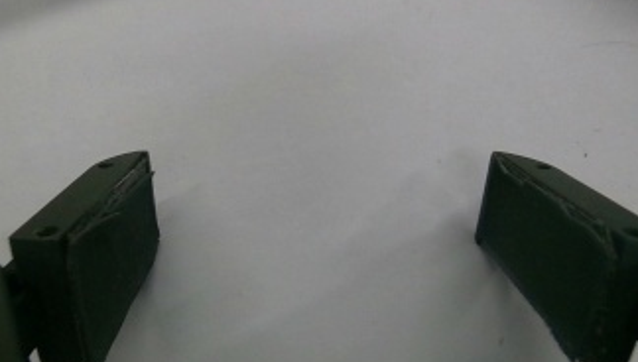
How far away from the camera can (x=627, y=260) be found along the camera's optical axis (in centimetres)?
6.6

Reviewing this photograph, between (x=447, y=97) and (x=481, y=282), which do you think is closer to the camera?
(x=481, y=282)

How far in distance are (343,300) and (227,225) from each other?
0.034 meters

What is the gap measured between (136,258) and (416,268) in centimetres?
6.4

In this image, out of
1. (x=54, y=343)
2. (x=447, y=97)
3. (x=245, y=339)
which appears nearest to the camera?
(x=54, y=343)

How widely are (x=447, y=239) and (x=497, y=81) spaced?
5.4 centimetres

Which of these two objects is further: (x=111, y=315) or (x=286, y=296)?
(x=286, y=296)

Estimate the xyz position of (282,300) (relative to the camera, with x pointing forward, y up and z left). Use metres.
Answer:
(0.100, -0.028, 0.009)

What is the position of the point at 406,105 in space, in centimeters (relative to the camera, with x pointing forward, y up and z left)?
(12.6, 2.2, -2.5)

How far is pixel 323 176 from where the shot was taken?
0.114m

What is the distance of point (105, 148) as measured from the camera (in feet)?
0.373

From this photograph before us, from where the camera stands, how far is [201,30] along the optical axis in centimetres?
13.3

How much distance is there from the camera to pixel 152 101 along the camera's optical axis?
0.396 feet

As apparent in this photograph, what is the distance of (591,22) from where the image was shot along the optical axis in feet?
0.472

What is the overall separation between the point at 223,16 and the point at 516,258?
4.31 inches

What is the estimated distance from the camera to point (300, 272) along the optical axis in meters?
0.103

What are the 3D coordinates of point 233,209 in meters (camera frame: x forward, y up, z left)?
(0.108, -0.007, 0.022)

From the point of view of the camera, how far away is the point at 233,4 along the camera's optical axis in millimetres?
138

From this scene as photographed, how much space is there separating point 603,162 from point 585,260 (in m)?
0.065

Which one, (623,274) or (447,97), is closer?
(623,274)

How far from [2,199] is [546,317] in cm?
12.8

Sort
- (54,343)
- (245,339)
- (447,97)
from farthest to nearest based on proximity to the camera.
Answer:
1. (447,97)
2. (245,339)
3. (54,343)

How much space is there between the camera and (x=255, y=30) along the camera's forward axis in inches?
5.29
